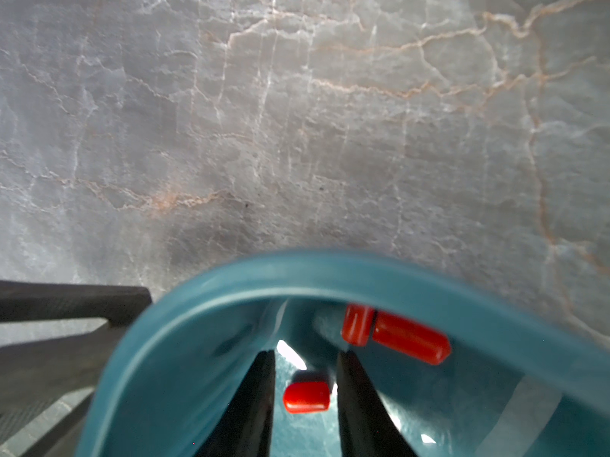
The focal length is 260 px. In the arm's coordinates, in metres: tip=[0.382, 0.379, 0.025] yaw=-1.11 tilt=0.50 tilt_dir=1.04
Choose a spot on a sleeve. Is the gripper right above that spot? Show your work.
Sleeve: pixel (306, 397)
Going straight down, the gripper lands at: (311, 353)
Offset right in the picture ≈ -0.001 m
Offset up in the picture ≈ -0.015 m
Picture right, in the arm's axes = (cos(yaw), sin(yaw)) = (cos(-1.11), sin(-1.11)) = (0.445, -0.896)
Picture up, in the arm's axes = (-sin(yaw), cos(yaw)) = (0.896, 0.445)
Move = offset right × picture right + offset up × picture up = -0.001 × (0.445, -0.896) + (-0.015) × (0.896, 0.445) = (-0.014, -0.006) m
Target = tip + move = (0.382, 0.379) + (-0.014, -0.006) = (0.368, 0.373) m
Distance to move = √((-0.014)² + (-0.006)²) = 0.015 m
Lined up (within 0.02 m)? 0.015 < 0.02, so yes
